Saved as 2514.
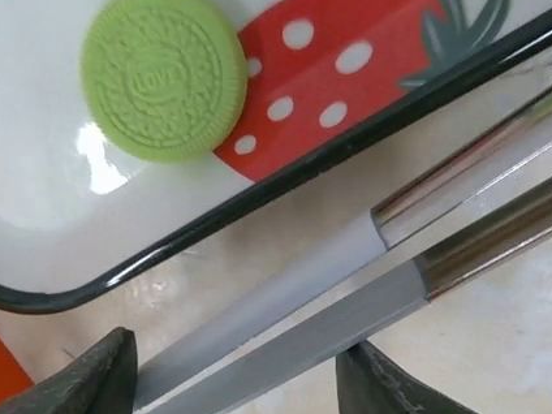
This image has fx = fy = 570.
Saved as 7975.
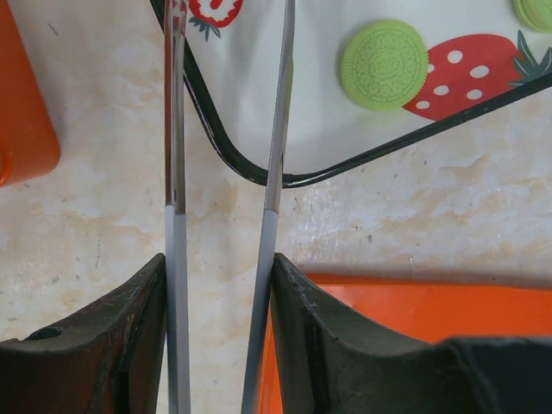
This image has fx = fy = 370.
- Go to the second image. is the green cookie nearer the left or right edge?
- Right
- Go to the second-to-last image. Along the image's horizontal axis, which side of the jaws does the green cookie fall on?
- Left
